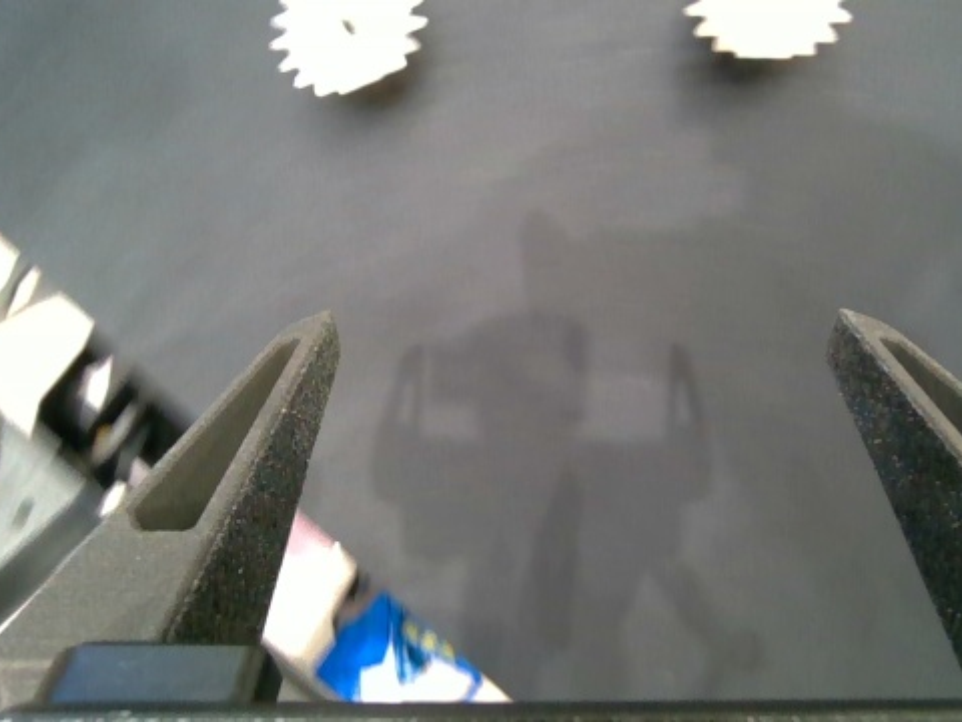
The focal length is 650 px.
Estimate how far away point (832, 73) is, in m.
0.240
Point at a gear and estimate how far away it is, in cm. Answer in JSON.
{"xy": [347, 43], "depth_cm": 23.3}
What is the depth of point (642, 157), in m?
0.243
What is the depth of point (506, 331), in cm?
24.9
